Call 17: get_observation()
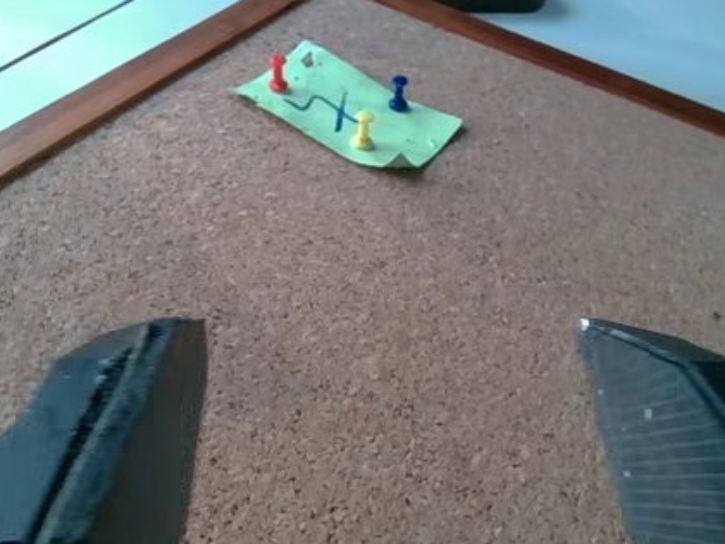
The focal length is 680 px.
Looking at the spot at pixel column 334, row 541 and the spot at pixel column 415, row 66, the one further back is the spot at pixel column 415, row 66.
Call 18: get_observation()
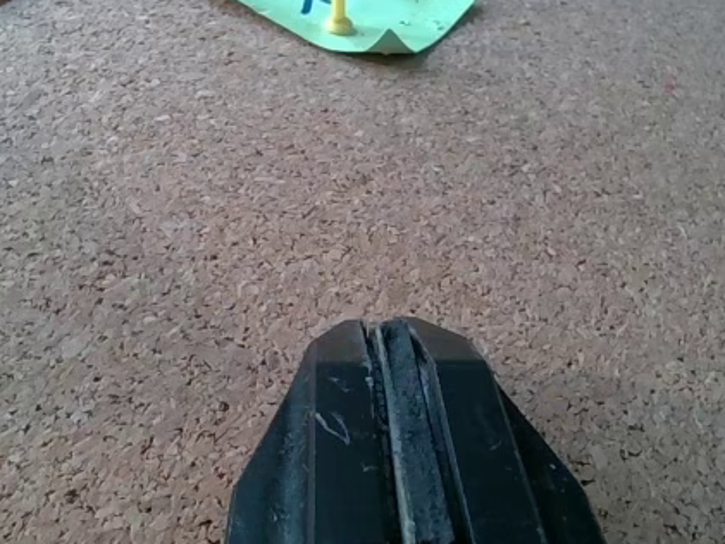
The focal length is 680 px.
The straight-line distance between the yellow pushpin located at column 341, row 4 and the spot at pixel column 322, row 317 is 10.2 cm.
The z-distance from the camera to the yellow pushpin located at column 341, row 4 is 18.0 cm.
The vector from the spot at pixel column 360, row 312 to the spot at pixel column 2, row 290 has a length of 6.2 cm.
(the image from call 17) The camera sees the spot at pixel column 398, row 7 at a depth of 33.9 cm.
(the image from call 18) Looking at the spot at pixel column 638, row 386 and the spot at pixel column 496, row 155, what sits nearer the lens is the spot at pixel column 638, row 386.
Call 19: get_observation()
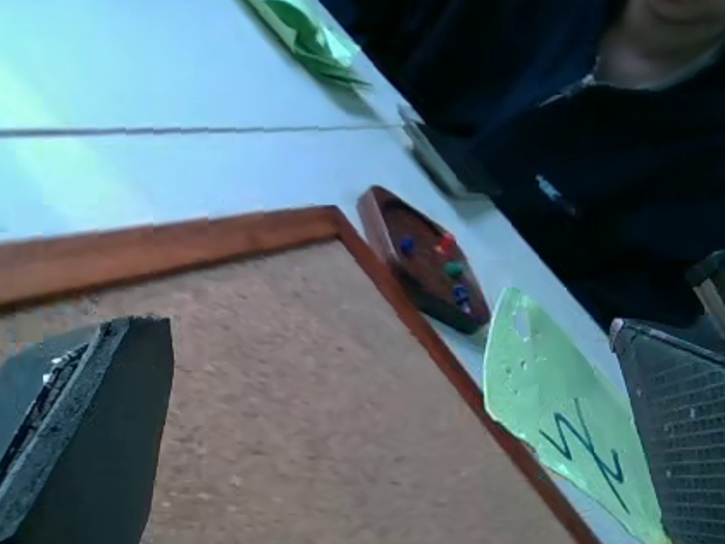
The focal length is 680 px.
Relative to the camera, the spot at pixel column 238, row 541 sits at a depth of 17.1 cm.
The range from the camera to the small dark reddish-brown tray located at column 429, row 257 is 42.1 cm.
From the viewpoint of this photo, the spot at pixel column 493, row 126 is 72.3 cm away.
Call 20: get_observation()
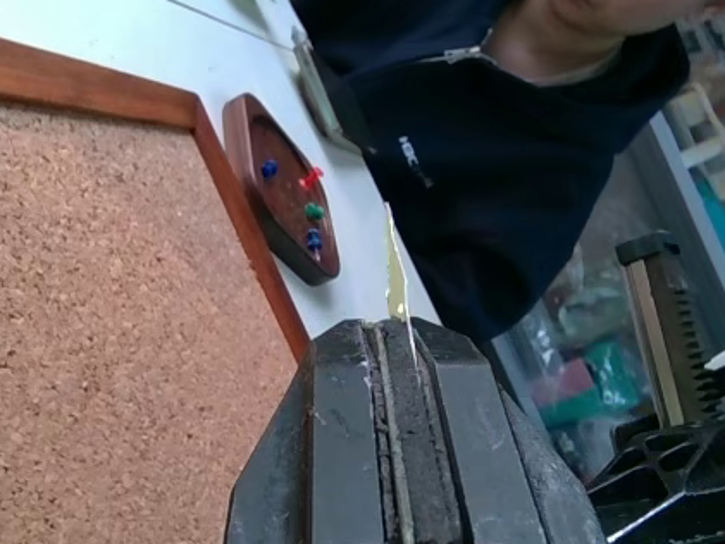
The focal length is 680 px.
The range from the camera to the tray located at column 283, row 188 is 36.4 cm.
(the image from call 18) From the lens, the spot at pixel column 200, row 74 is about 16.1 cm away.
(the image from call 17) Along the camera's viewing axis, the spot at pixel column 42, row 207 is 19.9 cm out.
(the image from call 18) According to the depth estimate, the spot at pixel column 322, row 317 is 11.6 cm from the camera.
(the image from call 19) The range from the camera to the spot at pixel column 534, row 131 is 71.0 cm.
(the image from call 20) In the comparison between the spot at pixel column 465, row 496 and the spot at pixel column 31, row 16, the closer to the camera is the spot at pixel column 465, row 496.
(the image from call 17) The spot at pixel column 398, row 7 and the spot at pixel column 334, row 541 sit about 27.2 cm from each other.
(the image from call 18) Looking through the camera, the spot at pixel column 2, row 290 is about 11.1 cm away.
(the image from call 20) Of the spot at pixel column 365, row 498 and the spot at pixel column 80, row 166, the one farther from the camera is the spot at pixel column 80, row 166.
